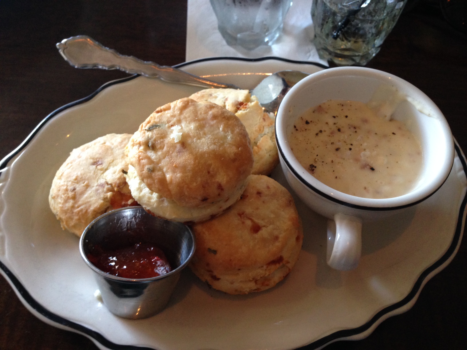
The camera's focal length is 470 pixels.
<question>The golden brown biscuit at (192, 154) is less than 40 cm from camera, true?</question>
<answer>Yes</answer>
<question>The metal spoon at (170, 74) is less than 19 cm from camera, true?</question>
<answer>No</answer>
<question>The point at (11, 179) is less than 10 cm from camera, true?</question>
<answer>No</answer>
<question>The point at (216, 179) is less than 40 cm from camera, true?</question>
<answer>Yes</answer>
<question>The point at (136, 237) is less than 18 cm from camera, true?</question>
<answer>No</answer>
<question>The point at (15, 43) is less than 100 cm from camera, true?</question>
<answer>Yes</answer>
